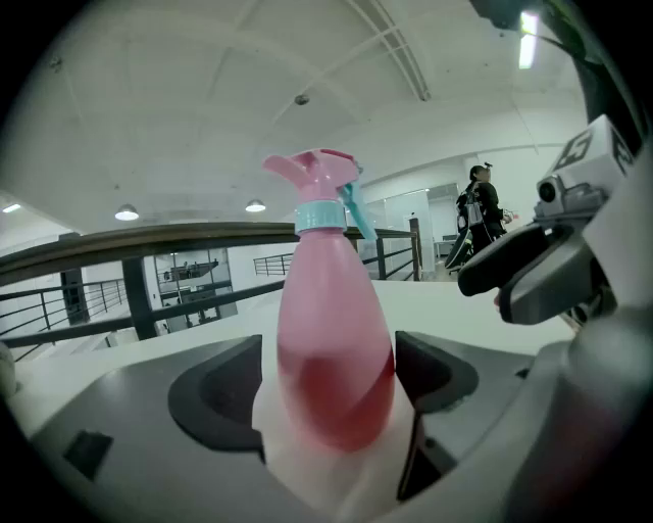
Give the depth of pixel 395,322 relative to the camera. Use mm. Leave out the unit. 255
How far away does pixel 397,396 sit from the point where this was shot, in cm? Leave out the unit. 11.4
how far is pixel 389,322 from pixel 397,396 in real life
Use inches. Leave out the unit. 6.1
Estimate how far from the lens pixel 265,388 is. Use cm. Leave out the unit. 13.7
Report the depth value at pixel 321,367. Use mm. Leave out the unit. 61
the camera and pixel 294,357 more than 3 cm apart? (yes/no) Yes.
